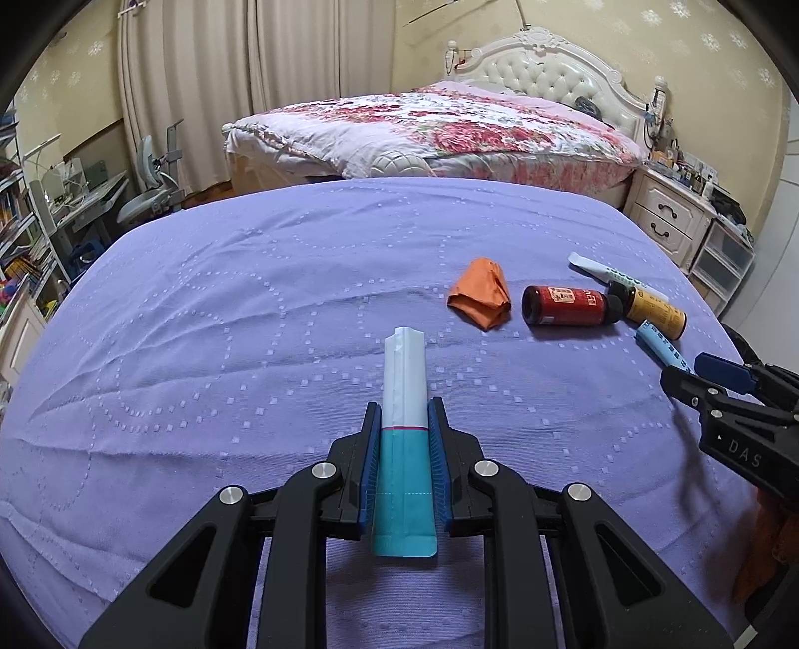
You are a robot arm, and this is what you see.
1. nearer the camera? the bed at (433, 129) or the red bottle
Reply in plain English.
Of the bed and the red bottle, the lower depth value goes to the red bottle.
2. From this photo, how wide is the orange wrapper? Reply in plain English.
The estimated width of the orange wrapper is 3.8 centimetres.
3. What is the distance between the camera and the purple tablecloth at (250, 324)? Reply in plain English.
The purple tablecloth lies at roughly 17.5 centimetres from the camera.
